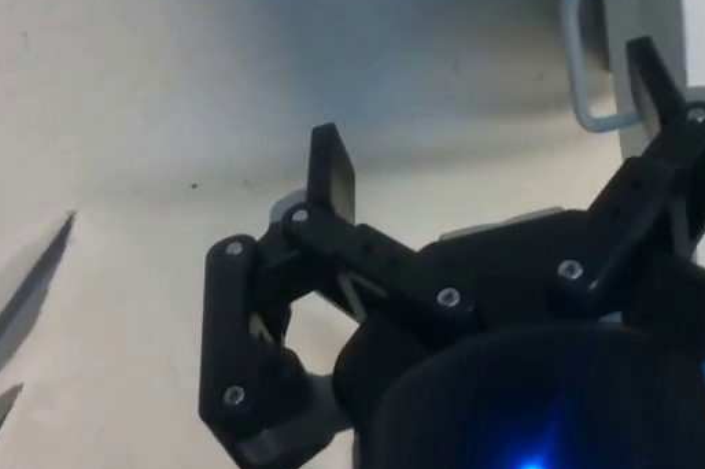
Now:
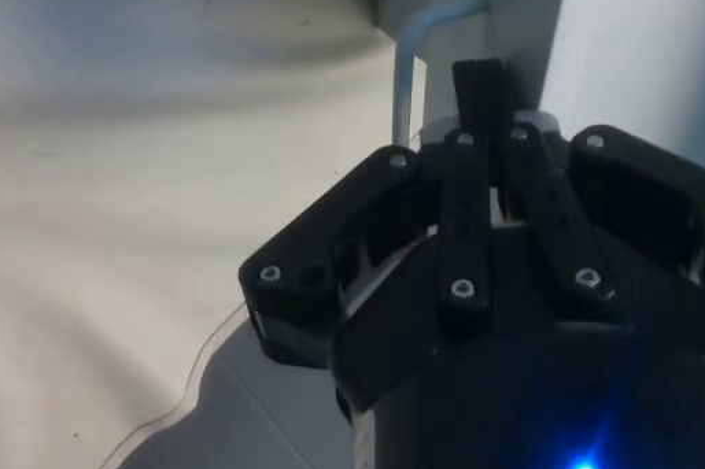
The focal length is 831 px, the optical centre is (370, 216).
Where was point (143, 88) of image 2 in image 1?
[410, 145]
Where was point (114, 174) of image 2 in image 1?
[392, 223]
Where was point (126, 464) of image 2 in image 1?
out of view
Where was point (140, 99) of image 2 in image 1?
[408, 155]
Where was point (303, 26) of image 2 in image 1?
[544, 78]
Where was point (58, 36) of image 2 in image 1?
[342, 106]
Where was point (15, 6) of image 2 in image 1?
[310, 85]
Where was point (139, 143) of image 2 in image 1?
[410, 194]
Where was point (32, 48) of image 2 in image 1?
[323, 118]
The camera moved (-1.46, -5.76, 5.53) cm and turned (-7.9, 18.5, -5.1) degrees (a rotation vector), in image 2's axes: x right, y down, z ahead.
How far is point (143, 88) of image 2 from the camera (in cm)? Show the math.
Same point in image 1: (410, 145)
Lens distortion: small
Corrected for the turn = (410, 145) rotated by (7.9, -18.5, 5.1) degrees = (146, 13)
Disparity in y = 13 - 88 = -75 px
Pixels from centre = 13 - 216 = -203 px
Depth = (focal length * move down - pixels from centre * move ahead) / disparity = (831 * (-5.76) - (-203) * 5.53) / (-75) = (-4786.56 - (-1122.59)) / (-75) = -3663.97 / (-75) = 48.9 cm
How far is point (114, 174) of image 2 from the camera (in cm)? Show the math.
Same point in image 1: (392, 223)
Lens distortion: small
Corrected for the turn = (392, 223) rotated by (7.9, -18.5, 5.1) degrees = (120, 94)
Disparity in y = 94 - 174 = -80 px
Pixels from centre = 94 - 216 = -122 px
Depth = (focal length * move down - pixels from centre * move ahead) / disparity = (831 * (-5.76) - (-122) * 5.53) / (-80) = (-4786.56 - (-674.66)) / (-80) = -4111.9 / (-80) = 51.4 cm
